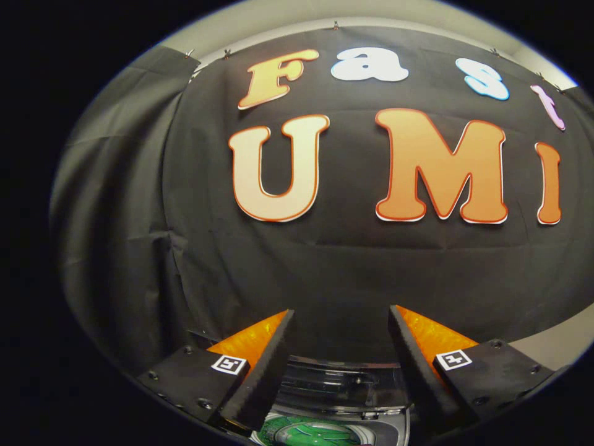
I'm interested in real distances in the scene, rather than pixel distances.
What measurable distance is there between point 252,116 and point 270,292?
2.212ft

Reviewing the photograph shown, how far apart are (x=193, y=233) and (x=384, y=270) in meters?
0.652

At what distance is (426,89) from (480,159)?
293 mm

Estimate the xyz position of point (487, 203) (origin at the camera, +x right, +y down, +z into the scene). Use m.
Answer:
(0.470, -0.066, 0.342)

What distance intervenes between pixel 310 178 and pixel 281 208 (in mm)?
124

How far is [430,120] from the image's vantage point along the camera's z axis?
0.383 meters

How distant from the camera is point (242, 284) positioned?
0.686 metres

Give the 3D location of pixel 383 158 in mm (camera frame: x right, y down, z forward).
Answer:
(203, -186, 441)

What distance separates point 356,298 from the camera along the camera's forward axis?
1.687 ft

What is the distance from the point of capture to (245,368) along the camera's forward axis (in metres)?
0.068

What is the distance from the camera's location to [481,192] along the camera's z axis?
346mm

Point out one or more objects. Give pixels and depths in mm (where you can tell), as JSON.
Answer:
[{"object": "washing machine", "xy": [343, 387]}, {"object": "black cloth wall", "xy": [343, 272], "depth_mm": 518}]

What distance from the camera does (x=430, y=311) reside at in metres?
0.429

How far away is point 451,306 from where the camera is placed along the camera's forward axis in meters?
0.402

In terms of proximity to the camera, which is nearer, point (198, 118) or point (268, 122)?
point (268, 122)

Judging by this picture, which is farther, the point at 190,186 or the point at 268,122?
the point at 190,186

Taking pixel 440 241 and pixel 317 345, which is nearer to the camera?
pixel 440 241

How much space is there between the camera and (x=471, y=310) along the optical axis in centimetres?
37.3
